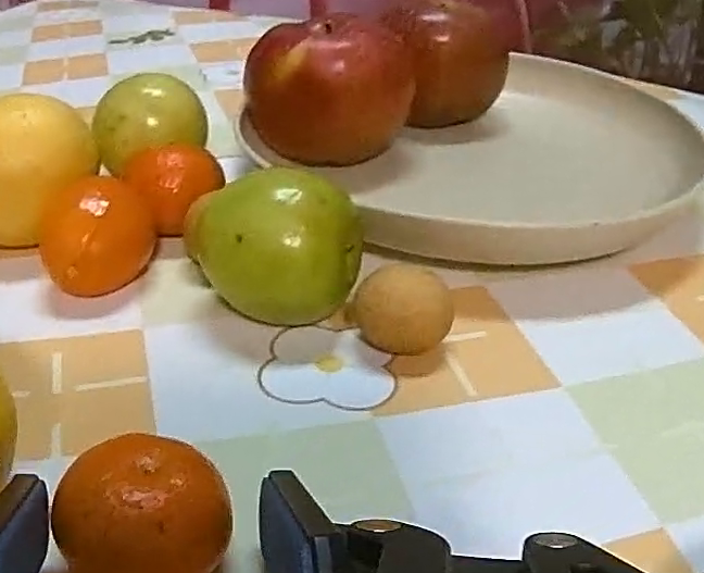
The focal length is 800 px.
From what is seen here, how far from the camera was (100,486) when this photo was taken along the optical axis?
0.126 m

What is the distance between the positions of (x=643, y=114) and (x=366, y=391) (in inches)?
8.46

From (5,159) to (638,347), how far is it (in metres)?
0.211

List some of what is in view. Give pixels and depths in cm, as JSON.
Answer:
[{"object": "beige plate", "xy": [573, 182], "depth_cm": 32.1}, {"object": "lemon", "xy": [13, 169], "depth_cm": 25.3}]

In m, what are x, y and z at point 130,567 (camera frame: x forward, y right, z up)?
(0.124, -0.035, -0.046)

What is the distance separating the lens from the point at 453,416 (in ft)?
0.681

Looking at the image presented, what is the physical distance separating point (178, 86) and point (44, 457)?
0.172 metres

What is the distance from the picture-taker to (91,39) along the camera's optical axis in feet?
1.758

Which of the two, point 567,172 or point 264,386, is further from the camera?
point 567,172

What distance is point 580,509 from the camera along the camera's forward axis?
180 mm

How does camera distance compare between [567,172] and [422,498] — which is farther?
[567,172]

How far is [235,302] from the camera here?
0.233 m

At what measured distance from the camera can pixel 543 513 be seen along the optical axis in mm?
179

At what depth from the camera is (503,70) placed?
1.166ft

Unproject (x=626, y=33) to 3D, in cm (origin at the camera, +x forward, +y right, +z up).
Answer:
(107.4, 40.5, 35.1)

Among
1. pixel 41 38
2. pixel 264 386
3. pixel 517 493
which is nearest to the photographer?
pixel 517 493

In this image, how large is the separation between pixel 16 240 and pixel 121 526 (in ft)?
0.583

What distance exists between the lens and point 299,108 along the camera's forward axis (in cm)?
30.1
